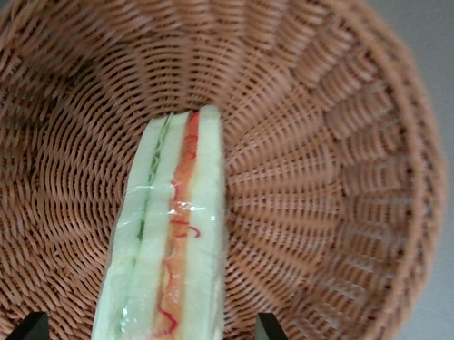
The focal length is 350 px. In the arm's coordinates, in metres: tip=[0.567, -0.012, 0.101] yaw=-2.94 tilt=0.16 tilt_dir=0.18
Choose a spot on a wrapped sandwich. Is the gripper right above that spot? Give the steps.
Wrapped sandwich: at (165, 264)
Spot straight below the gripper: (155, 317)
Error right in the image ≈ 0.007 m
Error up in the image ≈ 0.027 m
Image right, in the arm's axes = (cos(yaw), sin(yaw)) = (cos(-2.94), sin(-2.94)) = (-0.980, -0.200)
Image up, in the arm's axes = (-sin(yaw), cos(yaw)) = (0.200, -0.980)
Move = error right × image right + error up × image up = 0.007 × (-0.980, -0.200) + 0.027 × (0.200, -0.980) = (-0.001, -0.028) m
New position = tip + move = (0.567, -0.012) + (-0.001, -0.028) = (0.566, -0.040) m
Distance to move = √((-0.001)² + (-0.028)²) = 0.028 m
Lined up (within 0.02 m)? 0.028 ≥ 0.02, so no
